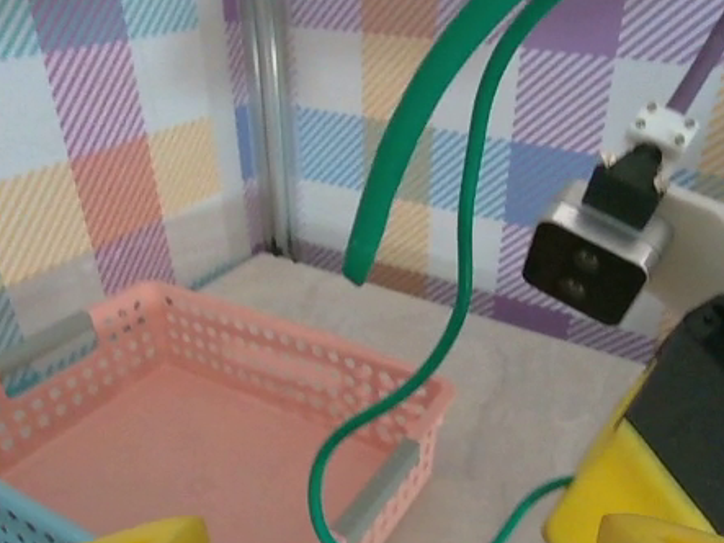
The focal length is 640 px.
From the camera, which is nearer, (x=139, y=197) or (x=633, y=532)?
(x=633, y=532)

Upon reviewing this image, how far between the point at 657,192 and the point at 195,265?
614mm

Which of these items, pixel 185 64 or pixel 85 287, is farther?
pixel 185 64

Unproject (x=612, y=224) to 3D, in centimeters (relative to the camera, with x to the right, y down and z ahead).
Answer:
(8.1, -1.5, 20.5)

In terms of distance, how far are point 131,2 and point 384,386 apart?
0.423 metres

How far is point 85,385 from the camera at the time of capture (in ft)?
1.679

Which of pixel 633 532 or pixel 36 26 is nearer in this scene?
pixel 633 532

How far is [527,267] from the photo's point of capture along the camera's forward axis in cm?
23.3

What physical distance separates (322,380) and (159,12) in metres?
0.393

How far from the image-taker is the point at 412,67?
0.672 meters

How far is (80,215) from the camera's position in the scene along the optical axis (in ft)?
1.985

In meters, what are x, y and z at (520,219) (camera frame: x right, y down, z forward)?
(0.167, -0.054, 0.671)

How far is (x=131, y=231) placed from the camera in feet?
2.161

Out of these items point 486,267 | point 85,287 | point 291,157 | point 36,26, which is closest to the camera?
point 36,26

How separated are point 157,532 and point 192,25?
66.4cm

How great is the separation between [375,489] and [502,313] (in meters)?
0.422

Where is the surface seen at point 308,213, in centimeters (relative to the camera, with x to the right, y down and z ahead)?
(-6.7, -7.3, 82.5)

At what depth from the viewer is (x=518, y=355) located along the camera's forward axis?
1.937 feet

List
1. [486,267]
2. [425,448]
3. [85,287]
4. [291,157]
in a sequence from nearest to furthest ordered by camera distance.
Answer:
[425,448] → [85,287] → [486,267] → [291,157]

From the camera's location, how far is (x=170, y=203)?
2.275ft

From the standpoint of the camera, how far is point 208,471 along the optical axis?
0.461 metres

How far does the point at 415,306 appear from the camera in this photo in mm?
670

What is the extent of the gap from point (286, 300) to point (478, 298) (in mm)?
219
